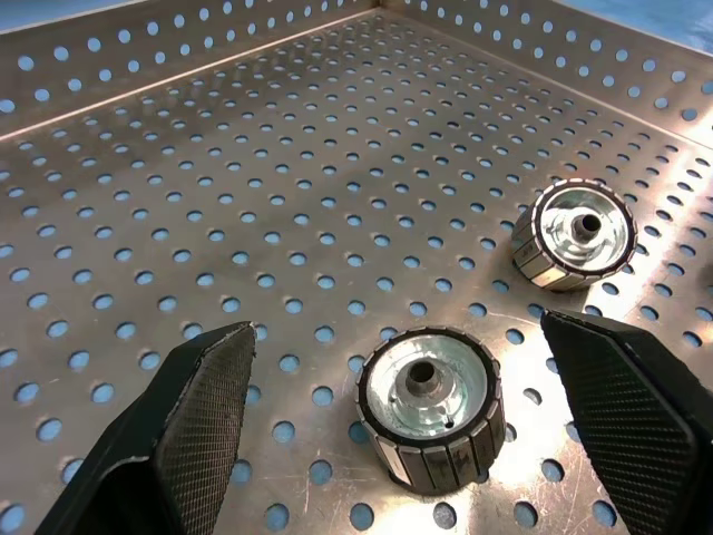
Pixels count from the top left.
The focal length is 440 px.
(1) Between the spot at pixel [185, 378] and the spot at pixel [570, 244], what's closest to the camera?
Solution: the spot at pixel [185, 378]
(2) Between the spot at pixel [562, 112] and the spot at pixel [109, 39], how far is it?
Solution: roughly 27.8 centimetres
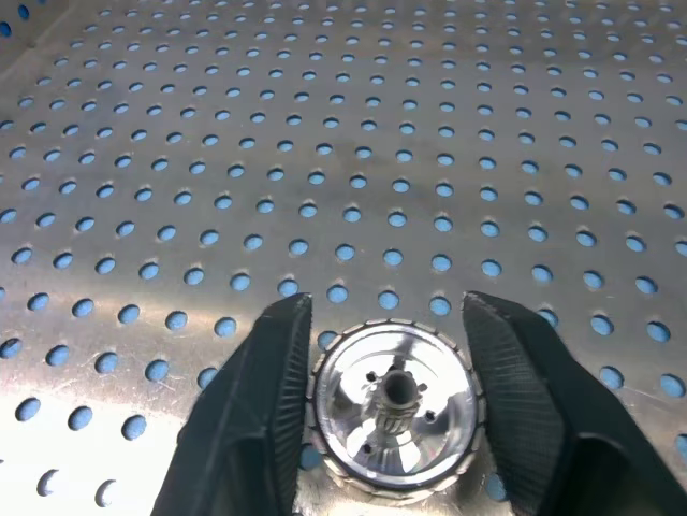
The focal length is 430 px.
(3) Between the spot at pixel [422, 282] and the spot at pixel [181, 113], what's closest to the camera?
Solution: the spot at pixel [422, 282]
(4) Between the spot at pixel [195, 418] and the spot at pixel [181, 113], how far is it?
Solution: roughly 18.4 centimetres
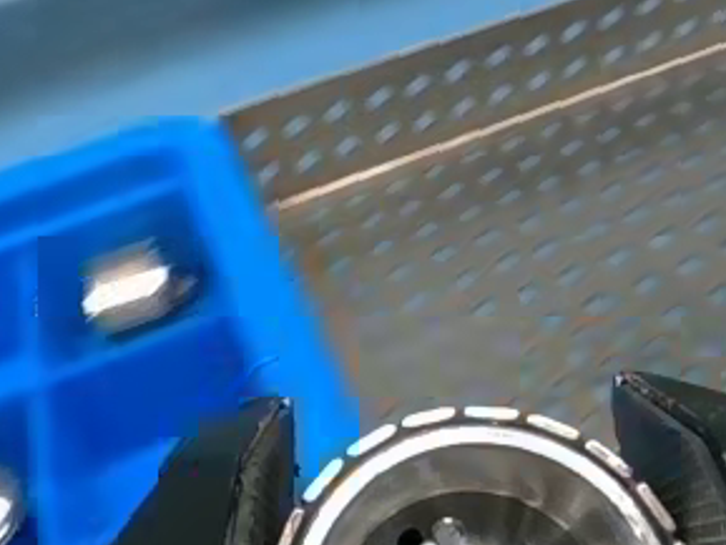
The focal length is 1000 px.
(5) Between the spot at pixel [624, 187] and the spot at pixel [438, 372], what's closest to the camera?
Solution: the spot at pixel [438, 372]
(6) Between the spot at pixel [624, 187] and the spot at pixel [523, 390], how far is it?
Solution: roughly 10.0 centimetres
